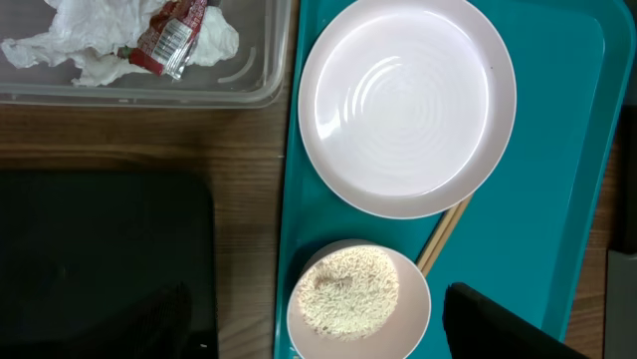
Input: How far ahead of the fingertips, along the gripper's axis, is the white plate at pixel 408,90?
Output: About 21.2 cm along the axis.
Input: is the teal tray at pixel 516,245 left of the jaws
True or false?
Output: False.
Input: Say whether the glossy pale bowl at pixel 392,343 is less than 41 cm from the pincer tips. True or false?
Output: True.
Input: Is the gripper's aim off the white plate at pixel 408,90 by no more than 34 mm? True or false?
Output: False.
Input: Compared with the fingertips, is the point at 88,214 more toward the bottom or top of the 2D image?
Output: The point at 88,214 is closer to the top edge than the fingertips.
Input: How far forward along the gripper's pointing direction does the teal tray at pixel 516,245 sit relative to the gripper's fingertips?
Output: Close to 19.3 cm.
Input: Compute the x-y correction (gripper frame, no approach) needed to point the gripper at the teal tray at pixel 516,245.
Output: In the gripper's frame, pointing the fingers straight at the teal tray at pixel 516,245 calls for a shift of 19.9 cm to the right and 13.0 cm down.
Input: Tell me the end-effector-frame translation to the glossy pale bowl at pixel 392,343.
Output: Move the gripper 6.6 cm to the right, 18.5 cm down and 12.4 cm forward.
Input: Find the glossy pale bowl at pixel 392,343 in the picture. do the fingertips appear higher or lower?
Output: The fingertips are higher in the picture.
